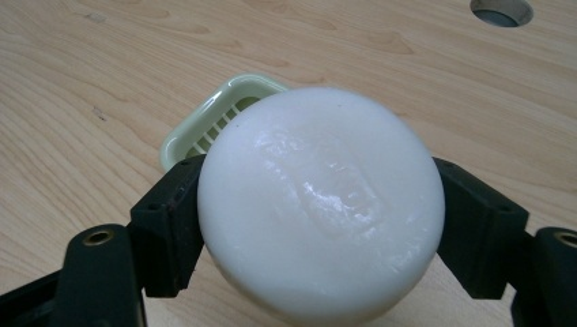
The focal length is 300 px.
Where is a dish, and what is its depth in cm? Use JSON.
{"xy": [204, 128], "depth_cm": 17.8}
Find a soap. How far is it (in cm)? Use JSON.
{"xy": [320, 205], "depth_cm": 7.0}
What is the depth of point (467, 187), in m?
0.074
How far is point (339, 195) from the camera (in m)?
0.071
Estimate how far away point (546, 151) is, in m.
0.185
